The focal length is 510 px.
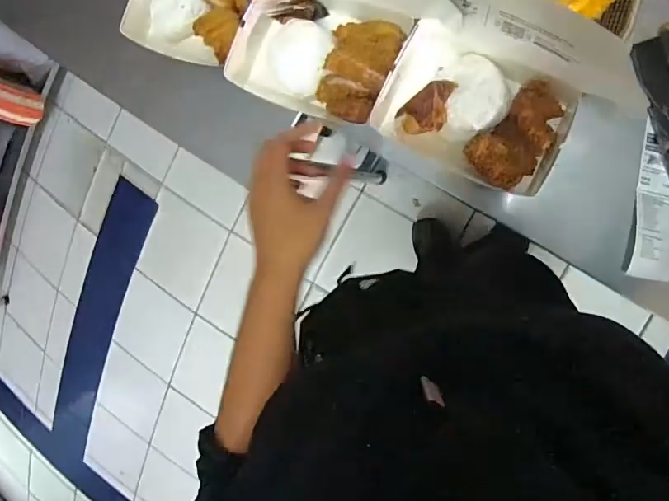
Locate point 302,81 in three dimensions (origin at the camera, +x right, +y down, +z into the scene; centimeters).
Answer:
(-4.0, -18.0, 52.6)

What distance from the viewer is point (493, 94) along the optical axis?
1.521ft

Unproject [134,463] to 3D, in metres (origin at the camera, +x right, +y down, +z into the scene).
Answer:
(-0.823, 0.805, 1.754)

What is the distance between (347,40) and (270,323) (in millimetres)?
291

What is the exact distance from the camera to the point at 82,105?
5.297ft

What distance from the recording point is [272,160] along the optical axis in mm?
420

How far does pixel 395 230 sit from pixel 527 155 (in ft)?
2.972

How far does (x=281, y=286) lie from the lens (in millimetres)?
416

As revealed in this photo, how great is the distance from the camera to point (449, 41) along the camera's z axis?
498 mm

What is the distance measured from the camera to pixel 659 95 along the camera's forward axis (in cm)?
42.0

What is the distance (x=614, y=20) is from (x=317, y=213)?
1.176ft

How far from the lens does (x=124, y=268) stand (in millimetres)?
1650

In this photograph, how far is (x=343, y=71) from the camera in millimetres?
497

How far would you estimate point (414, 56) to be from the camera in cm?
51.1

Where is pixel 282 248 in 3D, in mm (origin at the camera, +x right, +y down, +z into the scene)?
(-43, -1, 412)

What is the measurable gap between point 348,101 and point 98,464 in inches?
77.53
